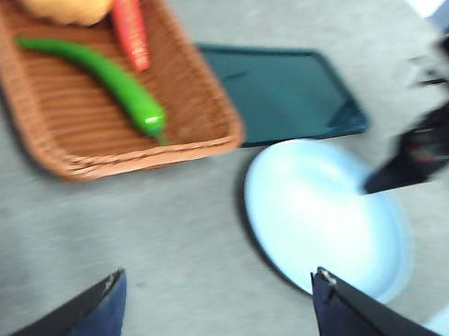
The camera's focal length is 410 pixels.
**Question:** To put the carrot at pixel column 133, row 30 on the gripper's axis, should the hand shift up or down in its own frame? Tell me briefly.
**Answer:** Go up.

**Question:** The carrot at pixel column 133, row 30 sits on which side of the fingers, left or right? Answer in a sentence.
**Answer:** Measured against the claw, the carrot at pixel column 133, row 30 lies left.

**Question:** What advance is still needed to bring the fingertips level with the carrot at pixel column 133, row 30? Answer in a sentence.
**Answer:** Only counting the approach direction, the carrot at pixel column 133, row 30 is forward of the fingertip plane by 36.8cm.

